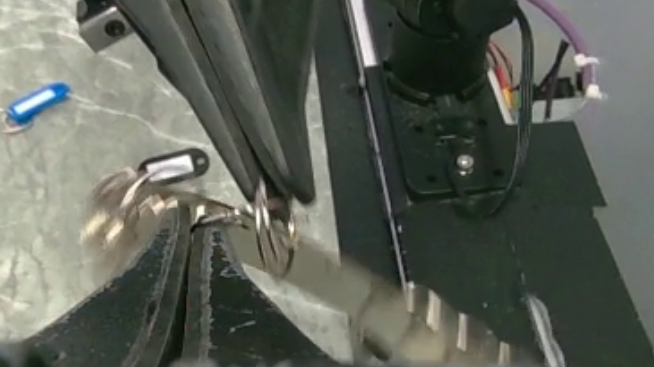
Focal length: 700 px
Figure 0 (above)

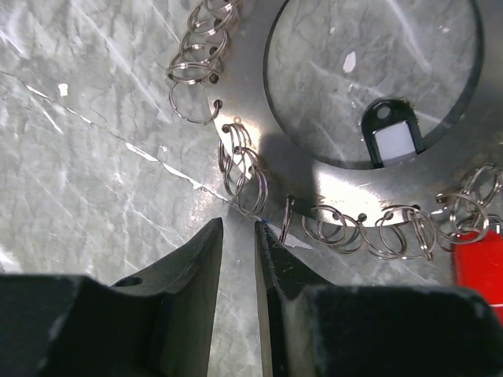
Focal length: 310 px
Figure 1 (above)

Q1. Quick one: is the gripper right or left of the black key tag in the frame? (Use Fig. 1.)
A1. Left

